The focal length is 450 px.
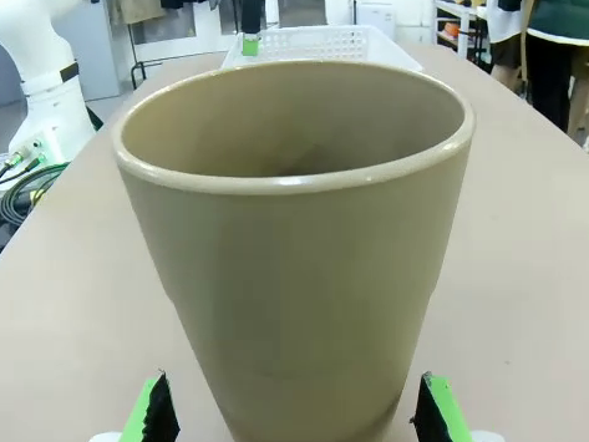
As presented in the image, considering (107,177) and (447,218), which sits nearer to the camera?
(447,218)

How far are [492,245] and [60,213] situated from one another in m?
0.374

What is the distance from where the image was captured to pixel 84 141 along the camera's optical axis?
2.599 feet

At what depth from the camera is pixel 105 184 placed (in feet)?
1.393

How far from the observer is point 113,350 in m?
0.245

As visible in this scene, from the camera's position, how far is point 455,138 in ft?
0.282

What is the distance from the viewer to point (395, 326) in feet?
0.338

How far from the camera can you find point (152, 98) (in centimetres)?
11.9

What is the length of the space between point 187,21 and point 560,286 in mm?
3941

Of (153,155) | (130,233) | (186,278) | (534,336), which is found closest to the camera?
(186,278)

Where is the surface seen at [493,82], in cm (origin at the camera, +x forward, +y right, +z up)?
(64.5, 31.2, 22.3)

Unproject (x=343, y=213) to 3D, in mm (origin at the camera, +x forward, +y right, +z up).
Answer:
(76, 8, 1)

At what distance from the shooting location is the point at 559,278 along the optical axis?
0.273 meters

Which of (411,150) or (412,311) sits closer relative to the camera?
(412,311)

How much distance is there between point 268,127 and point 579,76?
7.139ft

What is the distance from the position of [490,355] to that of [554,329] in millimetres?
51

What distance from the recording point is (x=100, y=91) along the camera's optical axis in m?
3.466

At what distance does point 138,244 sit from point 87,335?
0.310 ft

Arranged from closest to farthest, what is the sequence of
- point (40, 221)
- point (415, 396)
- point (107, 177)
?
point (415, 396) → point (40, 221) → point (107, 177)

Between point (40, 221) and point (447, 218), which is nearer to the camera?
point (447, 218)

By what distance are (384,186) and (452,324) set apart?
0.201 meters

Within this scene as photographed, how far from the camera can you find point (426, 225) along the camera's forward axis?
0.088 meters

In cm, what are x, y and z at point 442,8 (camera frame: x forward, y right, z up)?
(272.7, 99.5, 146.2)
